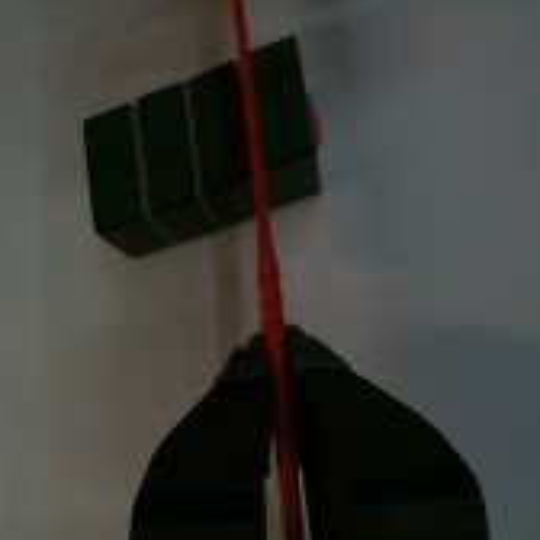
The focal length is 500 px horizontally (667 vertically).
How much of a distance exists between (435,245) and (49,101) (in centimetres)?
19.1

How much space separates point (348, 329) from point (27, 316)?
149mm

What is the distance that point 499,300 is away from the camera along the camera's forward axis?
201 millimetres

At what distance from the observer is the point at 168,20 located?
0.805 ft

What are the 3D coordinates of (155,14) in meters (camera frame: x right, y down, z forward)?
(-0.056, -0.093, 0.247)

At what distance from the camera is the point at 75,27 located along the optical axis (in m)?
0.254

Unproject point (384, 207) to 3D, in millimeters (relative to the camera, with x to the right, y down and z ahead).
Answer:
(48, -20, 214)

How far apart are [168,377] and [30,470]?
7.2cm

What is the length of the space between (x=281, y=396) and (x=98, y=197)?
11.4 centimetres

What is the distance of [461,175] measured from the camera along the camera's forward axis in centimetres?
21.1

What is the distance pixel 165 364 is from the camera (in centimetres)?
21.9

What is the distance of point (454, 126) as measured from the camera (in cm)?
21.5

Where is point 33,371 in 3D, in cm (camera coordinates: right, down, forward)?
(-11.0, 3.5, 22.9)

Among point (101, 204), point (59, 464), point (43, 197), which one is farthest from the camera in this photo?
point (43, 197)

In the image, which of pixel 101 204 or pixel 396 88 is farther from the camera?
pixel 396 88

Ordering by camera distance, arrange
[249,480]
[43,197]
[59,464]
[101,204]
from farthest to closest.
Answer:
[43,197] → [59,464] → [101,204] → [249,480]

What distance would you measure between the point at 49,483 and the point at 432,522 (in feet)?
0.646

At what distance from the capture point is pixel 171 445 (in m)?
0.085

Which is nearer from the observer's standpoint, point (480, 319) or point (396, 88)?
point (480, 319)

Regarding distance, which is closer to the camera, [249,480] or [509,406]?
[249,480]

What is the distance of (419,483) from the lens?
7.4 cm

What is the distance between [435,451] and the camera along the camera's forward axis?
80 millimetres

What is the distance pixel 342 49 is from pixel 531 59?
79 mm
